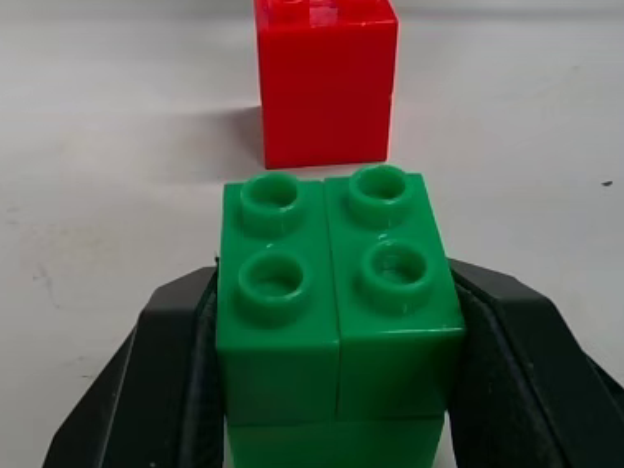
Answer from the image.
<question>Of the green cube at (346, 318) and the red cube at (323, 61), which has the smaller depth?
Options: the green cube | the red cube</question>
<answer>the green cube</answer>
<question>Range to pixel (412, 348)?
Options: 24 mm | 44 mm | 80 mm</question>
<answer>80 mm</answer>
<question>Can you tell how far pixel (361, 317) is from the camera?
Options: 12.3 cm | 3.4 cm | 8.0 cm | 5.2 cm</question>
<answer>8.0 cm</answer>
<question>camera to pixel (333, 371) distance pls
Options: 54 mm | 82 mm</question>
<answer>82 mm</answer>
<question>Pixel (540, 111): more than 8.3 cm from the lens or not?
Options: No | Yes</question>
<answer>Yes</answer>
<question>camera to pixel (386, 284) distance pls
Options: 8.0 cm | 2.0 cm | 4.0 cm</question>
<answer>8.0 cm</answer>
